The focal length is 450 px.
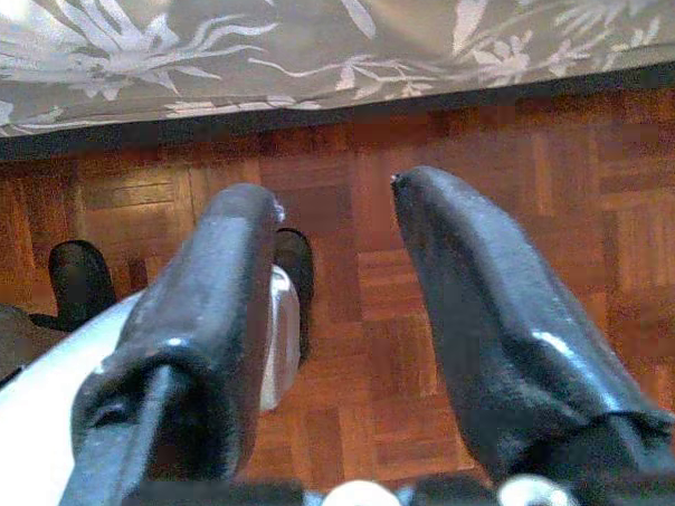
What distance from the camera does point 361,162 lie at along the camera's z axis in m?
0.67

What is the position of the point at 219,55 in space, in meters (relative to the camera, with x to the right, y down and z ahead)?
(-0.083, -0.139, 0.309)

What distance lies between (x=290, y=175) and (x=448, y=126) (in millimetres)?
251

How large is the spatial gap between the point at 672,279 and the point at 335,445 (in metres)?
0.61

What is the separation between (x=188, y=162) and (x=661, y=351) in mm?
812

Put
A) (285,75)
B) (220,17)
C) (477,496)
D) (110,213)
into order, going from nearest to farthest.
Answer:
(477,496), (220,17), (285,75), (110,213)

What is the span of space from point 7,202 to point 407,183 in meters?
0.74

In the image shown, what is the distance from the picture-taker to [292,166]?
661mm

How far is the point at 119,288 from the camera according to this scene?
663 millimetres

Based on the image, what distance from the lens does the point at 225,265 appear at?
63mm

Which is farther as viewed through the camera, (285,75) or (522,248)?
(285,75)

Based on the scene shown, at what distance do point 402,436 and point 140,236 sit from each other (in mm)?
513

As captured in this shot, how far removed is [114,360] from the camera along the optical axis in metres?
0.06

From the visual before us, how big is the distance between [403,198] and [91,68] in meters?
0.30

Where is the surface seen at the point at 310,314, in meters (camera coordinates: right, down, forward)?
(-0.044, 0.095, 0.691)

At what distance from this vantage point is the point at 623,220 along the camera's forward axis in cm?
70.7

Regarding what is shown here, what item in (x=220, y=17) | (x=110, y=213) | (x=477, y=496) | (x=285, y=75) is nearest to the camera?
(x=477, y=496)

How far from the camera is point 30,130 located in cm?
44.0

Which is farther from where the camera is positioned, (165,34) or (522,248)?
(165,34)

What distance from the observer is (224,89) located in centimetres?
36.5

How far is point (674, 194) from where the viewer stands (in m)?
0.70

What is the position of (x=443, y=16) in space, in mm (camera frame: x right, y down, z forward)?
(73, -165, 305)

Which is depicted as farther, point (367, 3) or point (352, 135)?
point (352, 135)
